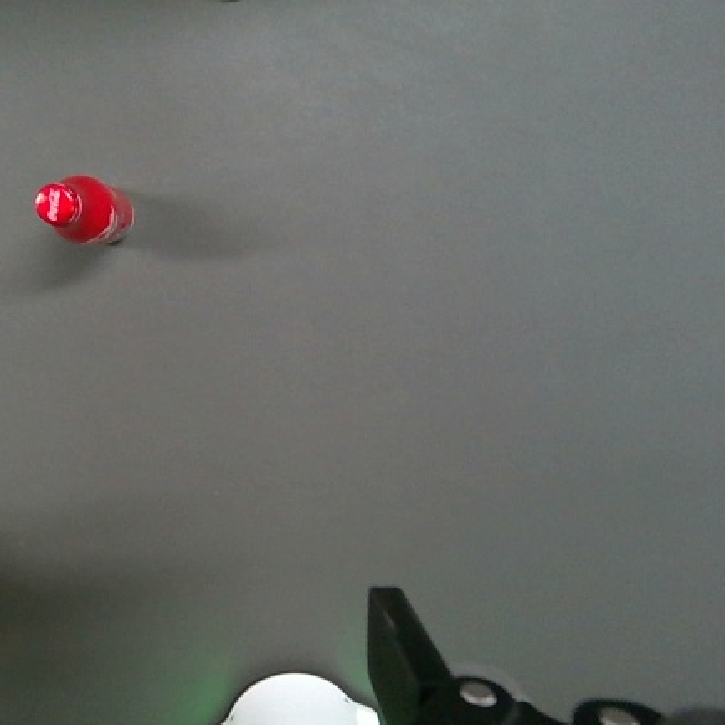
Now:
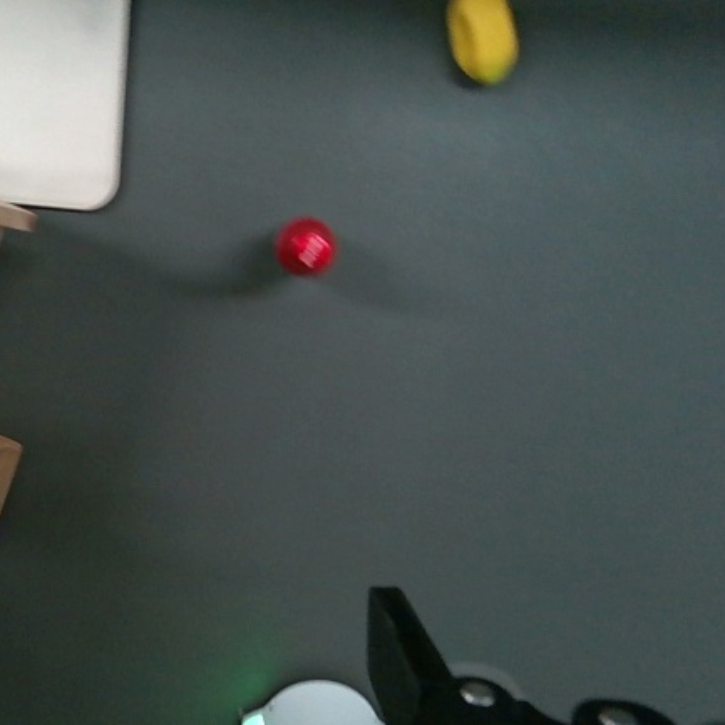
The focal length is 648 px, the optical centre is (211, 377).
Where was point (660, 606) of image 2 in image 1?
[611, 493]
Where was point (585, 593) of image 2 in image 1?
[527, 501]
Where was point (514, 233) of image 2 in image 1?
[327, 138]
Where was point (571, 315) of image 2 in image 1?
[416, 208]
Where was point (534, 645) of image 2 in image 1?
[492, 572]
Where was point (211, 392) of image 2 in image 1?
[63, 397]
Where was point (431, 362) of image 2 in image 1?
[283, 300]
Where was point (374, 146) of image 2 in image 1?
[149, 88]
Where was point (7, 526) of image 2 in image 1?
out of view
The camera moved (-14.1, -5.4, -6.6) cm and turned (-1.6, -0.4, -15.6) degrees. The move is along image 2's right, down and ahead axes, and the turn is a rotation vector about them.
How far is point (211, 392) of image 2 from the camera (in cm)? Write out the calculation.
Match in image 1: (63, 397)
Lens distortion: small
Without the rotation = (63, 397) rotated by (1.6, 0.4, 15.6) degrees = (70, 339)
Disparity in x = 70 - 211 = -141 px
Pixels from centre = 70 - 211 = -141 px
Depth = (focal length * move right - pixels from centre * move ahead) / disparity = (648 * (-14.1) - (-141) * (-6.6)) / (-141) = (-9136.8 - 930.6) / (-141) = -10067.4 / (-141) = 71.4 cm
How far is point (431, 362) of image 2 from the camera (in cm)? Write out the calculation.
Match in image 1: (283, 300)
Lens distortion: small
Without the rotation = (283, 300) rotated by (1.6, 0.4, 15.6) degrees = (308, 305)
Disparity in x = 308 - 431 = -123 px
Pixels from centre = 308 - 211 = 97 px
Depth = (focal length * move right - pixels from centre * move ahead) / disparity = (648 * (-14.1) - 97 * (-6.6)) / (-123) = (-9136.8 - (-640.2)) / (-123) = -8496.6 / (-123) = 69.1 cm
